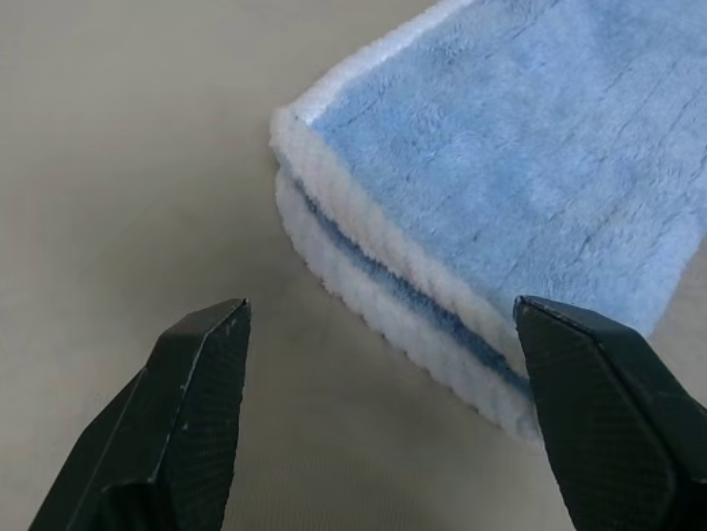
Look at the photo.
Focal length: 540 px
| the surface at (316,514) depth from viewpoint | 10.4cm |
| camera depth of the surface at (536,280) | 12.7cm |
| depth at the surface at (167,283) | 12.8cm |
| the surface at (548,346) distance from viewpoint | 9.1cm |
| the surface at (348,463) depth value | 11.1cm |
